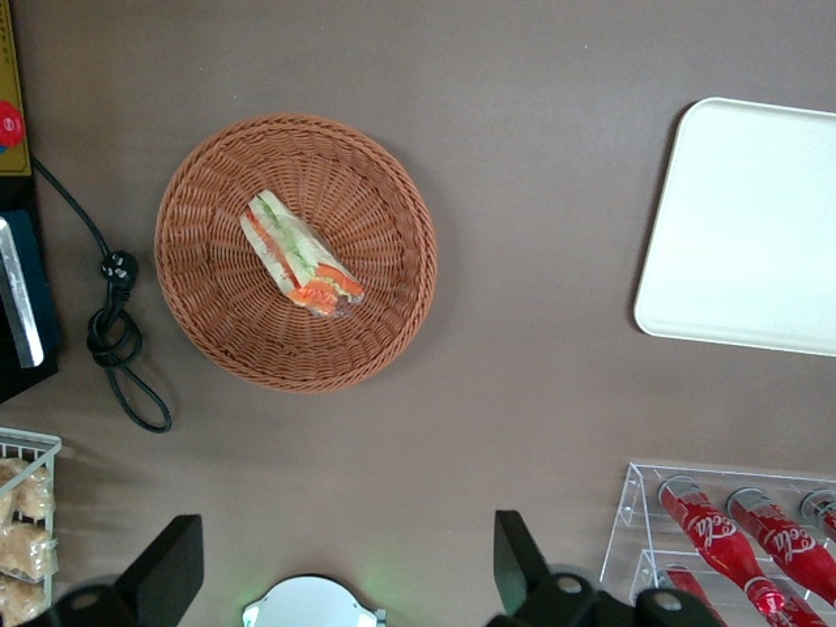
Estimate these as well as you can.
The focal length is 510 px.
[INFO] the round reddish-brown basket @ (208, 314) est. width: 29.3 centimeters
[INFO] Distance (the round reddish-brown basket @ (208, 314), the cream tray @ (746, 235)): 61.5 centimeters
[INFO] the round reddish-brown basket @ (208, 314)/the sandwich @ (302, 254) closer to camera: the sandwich
